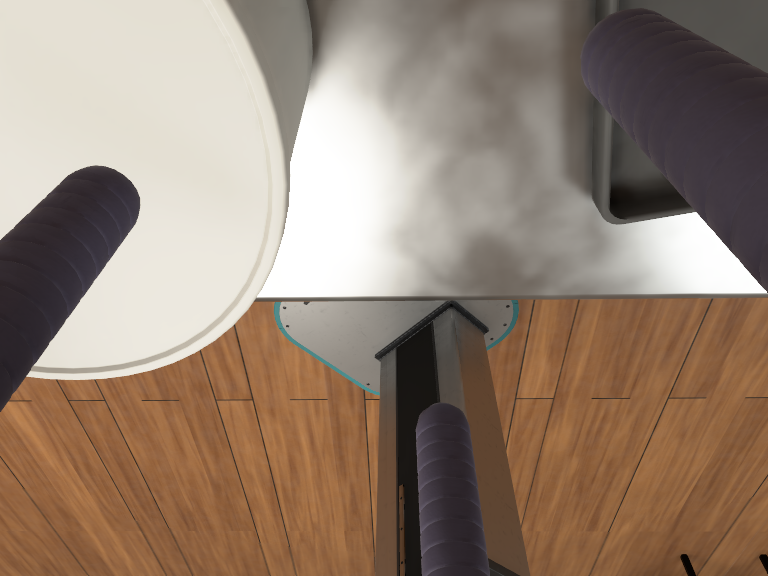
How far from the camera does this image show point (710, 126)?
0.065 meters

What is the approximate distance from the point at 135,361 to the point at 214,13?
0.159m

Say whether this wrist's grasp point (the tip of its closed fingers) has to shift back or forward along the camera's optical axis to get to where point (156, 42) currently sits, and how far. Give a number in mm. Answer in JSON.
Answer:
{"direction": "forward", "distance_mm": 26}

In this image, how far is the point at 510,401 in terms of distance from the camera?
189.8cm

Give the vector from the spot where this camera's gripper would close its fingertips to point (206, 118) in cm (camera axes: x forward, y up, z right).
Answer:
(4.0, 4.5, -5.9)

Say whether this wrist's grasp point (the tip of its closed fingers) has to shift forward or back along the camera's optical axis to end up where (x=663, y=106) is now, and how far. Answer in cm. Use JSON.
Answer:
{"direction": "back", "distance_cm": 6.6}

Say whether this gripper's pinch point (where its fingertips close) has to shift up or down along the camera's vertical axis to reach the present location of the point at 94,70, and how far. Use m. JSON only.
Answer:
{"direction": "up", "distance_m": 0.057}

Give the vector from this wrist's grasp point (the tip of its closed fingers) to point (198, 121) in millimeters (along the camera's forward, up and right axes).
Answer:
(41, 44, -61)

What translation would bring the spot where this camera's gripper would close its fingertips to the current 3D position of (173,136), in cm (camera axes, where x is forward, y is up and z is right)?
(4.4, 4.0, -7.1)

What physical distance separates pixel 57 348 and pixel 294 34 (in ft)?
0.587

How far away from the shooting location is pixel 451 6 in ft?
1.022

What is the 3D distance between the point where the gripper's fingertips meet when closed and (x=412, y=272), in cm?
28.6

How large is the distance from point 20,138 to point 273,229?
0.291 ft

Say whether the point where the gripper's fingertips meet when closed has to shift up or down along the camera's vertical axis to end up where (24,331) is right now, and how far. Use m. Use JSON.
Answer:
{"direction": "down", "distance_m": 0.018}

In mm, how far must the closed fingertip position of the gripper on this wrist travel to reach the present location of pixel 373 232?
265

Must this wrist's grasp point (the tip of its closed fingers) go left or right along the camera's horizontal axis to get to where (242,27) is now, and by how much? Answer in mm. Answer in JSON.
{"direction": "left", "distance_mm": 42}

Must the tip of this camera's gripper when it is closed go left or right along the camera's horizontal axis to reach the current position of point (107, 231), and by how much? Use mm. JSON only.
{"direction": "left", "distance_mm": 57}

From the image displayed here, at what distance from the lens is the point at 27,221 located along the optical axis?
10.3 centimetres

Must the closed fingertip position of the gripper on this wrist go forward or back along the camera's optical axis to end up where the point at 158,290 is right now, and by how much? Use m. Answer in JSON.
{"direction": "forward", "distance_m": 0.085}

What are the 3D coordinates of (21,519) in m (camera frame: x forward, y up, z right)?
(2.411, -1.018, -1.594)
